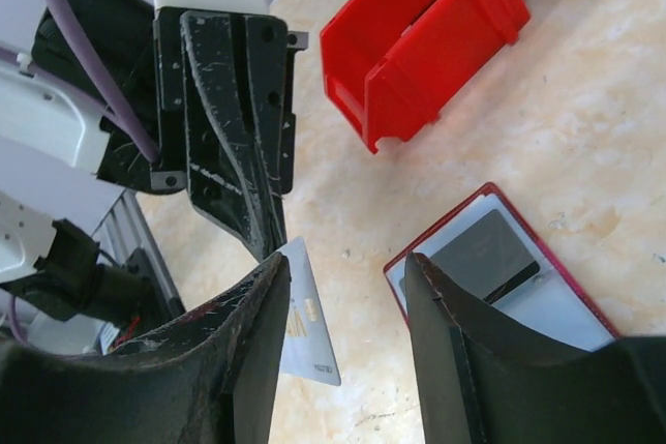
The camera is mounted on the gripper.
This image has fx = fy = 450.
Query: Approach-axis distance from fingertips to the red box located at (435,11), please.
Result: Approx. 22.8 centimeters
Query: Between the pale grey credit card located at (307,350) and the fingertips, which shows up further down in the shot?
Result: The pale grey credit card located at (307,350)
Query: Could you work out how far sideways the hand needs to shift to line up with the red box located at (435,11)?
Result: 5.8 centimeters to the right
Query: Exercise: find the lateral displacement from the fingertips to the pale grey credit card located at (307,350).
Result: 1.6 centimeters to the left
